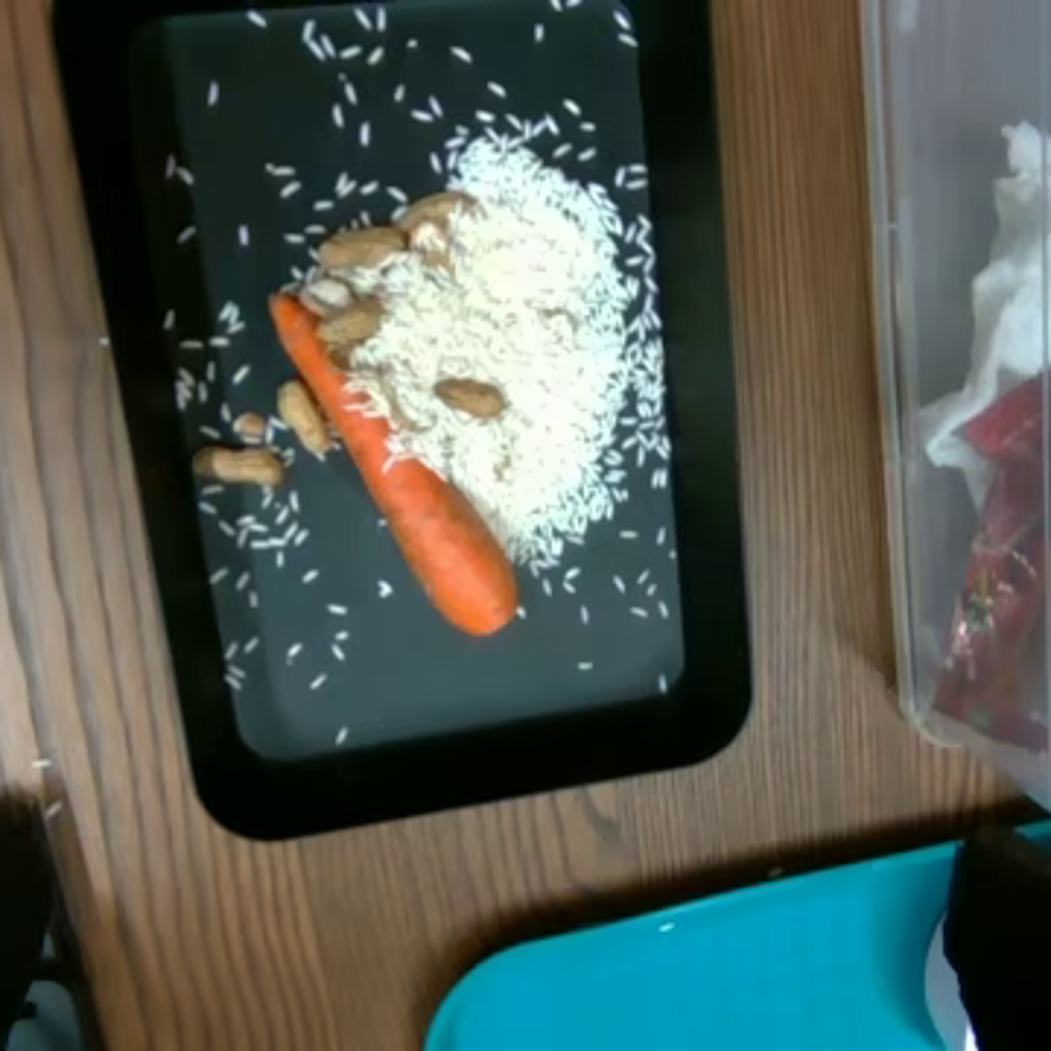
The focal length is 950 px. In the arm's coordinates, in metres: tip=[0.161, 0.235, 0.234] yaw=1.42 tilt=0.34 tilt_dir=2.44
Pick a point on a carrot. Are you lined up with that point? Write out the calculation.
Carrot: at (445, 538)
Spot straight below the gripper: (375, 514)
Error right in the image ≈ 0.022 m
Error up in the image ≈ -0.006 m
Image right, in the arm's axes = (cos(yaw), sin(yaw)) = (cos(1.42), sin(1.42)) = (0.150, 0.989)
Image up, in the arm's axes = (-sin(yaw), cos(yaw)) = (-0.989, 0.150)
Move = error right × image right + error up × image up = 0.022 × (0.150, 0.989) + (-0.006) × (-0.989, 0.150) = (0.009, 0.021) m
Target = tip + move = (0.161, 0.235) + (0.009, 0.021) = (0.170, 0.256) m
Distance to move = √(0.009² + 0.021²) = 0.023 m
Lined up (within 0.02 m)? 0.023 ≥ 0.02, so no
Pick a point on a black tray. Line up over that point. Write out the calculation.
Black tray: at (451, 719)
Spot straight below the gripper: (375, 514)
Error right in the image ≈ 0.027 m
Error up in the image ≈ -0.077 m
Image right, in the arm's axes = (cos(yaw), sin(yaw)) = (cos(1.42), sin(1.42)) = (0.150, 0.989)
Image up, in the arm's axes = (-sin(yaw), cos(yaw)) = (-0.989, 0.150)
Move = error right × image right + error up × image up = 0.027 × (0.150, 0.989) + (-0.077) × (-0.989, 0.150) = (0.080, 0.015) m
Target = tip + move = (0.161, 0.235) + (0.080, 0.015) = (0.241, 0.250) m
Distance to move = √(0.080² + 0.015²) = 0.081 m
Lined up already (within 0.02 m)? 0.081 ≥ 0.02, so no
